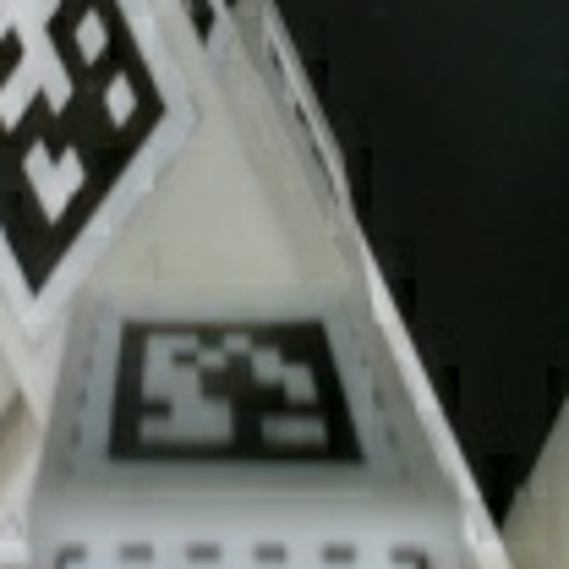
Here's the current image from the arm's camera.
**What is the distance between the camera and the spot at (13, 79)? Measure in inches.**
About 3.8 in

**Checking: how far is the spot at (506, 374) from the spot at (522, 101)? Measure in inches.**
About 1.4 in

**At what distance from the camera does the spot at (227, 139) appear? Measure in inches.**
About 3.8 in

**Which is nearest the camera out of the spot at (506, 374) and the spot at (19, 216)?**
The spot at (19, 216)

**Work out whether the spot at (13, 150) or the spot at (522, 101) is the more distant one.**
The spot at (522, 101)

